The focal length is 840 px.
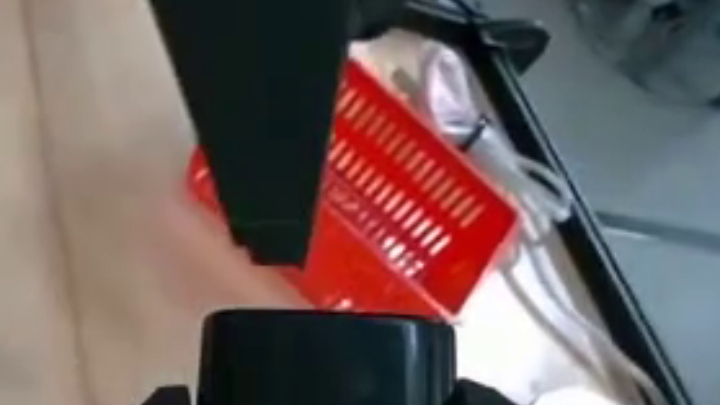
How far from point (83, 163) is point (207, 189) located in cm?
5.9

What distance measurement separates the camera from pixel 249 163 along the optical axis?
0.105 m

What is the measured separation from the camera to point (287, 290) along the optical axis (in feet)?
1.321

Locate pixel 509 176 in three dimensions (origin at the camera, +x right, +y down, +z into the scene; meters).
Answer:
(0.091, -0.015, 0.543)

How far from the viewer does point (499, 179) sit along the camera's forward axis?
54.3 centimetres

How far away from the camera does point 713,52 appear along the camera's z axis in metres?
3.661

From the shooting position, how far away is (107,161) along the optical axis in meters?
0.388

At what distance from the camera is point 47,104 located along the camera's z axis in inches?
15.30

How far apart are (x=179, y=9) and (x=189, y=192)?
0.312m

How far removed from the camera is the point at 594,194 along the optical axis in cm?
266.4

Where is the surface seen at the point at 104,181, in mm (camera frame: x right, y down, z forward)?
(-117, -10, 379)

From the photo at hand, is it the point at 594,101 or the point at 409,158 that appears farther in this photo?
the point at 594,101

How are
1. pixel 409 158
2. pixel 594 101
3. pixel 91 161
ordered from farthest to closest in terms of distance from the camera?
pixel 594 101
pixel 409 158
pixel 91 161

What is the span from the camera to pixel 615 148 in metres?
2.968

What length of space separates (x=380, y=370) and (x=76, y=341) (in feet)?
0.819

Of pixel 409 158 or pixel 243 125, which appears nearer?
pixel 243 125

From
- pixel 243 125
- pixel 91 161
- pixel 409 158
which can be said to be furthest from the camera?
pixel 409 158

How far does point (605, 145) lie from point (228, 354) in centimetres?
296.5

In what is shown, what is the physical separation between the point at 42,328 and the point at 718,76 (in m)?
3.835

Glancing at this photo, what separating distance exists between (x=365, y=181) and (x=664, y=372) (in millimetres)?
219

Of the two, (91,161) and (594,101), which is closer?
(91,161)

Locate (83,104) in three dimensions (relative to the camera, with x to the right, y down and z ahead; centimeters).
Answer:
(-13.5, -4.8, 40.4)

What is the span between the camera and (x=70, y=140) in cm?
38.3
